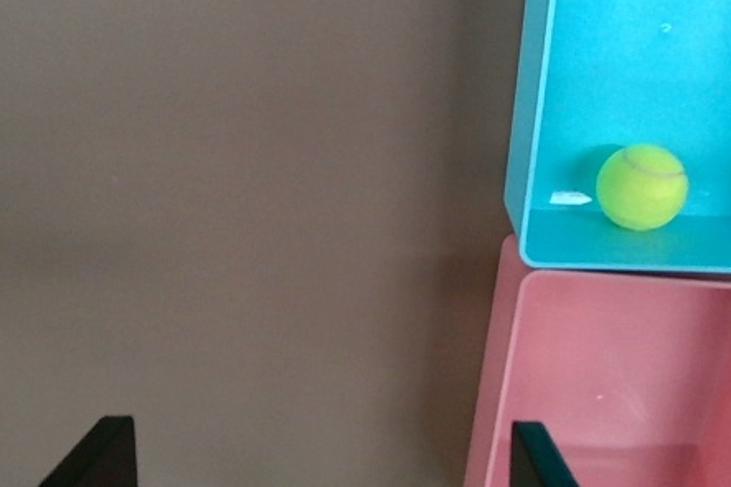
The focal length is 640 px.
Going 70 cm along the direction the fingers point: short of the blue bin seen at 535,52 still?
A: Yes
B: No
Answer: B
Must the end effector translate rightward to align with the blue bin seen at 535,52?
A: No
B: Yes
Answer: B
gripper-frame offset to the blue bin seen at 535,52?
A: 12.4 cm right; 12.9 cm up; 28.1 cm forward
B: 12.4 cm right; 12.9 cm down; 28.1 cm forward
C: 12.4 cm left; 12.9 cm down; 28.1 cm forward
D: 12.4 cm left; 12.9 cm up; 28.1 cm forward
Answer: A
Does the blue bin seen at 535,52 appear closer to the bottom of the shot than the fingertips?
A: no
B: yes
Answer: A
